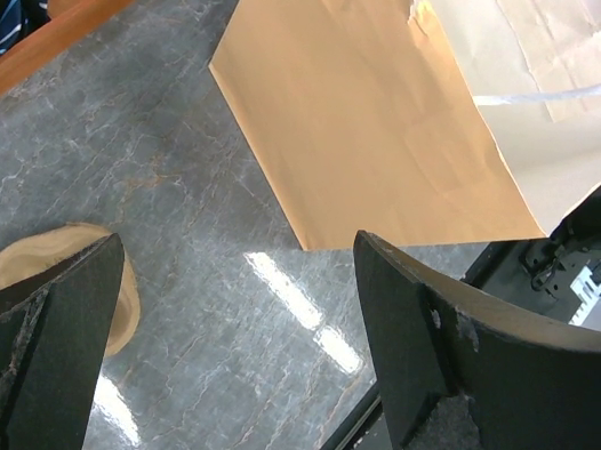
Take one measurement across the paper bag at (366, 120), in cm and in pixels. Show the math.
Actual size ≈ 23.5 cm
Opposite edges: (280, 204), (483, 8)
Apparent size = sqrt((483 - 280)^2 + (204 - 8)^2) = 282 px
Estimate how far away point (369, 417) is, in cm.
44.5
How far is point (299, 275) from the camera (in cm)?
44.6
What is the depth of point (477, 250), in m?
0.509
